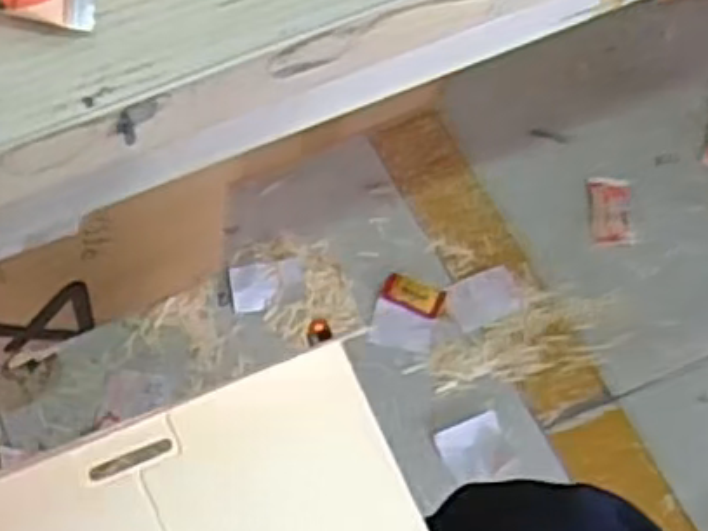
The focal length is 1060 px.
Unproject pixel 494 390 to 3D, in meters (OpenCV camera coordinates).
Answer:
(0.124, 0.118, 1.020)

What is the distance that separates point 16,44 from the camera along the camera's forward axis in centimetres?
25.0

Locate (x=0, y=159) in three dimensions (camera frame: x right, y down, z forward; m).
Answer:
(-0.083, -0.025, 0.241)

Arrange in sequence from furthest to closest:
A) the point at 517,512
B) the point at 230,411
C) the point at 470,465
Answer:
the point at 470,465
the point at 517,512
the point at 230,411

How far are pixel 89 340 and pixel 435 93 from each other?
441 millimetres

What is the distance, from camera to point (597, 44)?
1.243 metres

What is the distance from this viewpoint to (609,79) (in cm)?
125.3

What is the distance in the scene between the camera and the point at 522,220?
1.086m

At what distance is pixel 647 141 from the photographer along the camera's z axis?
1138 millimetres

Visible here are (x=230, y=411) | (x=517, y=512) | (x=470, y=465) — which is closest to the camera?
(x=230, y=411)

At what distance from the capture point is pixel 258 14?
26.4 cm

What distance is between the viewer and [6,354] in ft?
2.990

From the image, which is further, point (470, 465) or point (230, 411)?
point (470, 465)

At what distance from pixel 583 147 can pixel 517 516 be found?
715 millimetres

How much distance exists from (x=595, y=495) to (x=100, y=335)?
60.6 cm

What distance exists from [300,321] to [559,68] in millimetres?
447

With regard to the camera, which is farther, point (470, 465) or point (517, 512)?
point (470, 465)

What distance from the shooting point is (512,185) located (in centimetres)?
109.6

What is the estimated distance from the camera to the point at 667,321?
1068mm

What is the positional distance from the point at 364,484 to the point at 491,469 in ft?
2.383

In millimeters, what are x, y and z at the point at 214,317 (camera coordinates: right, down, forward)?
(-134, 50, 1000)

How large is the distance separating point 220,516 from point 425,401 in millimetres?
779
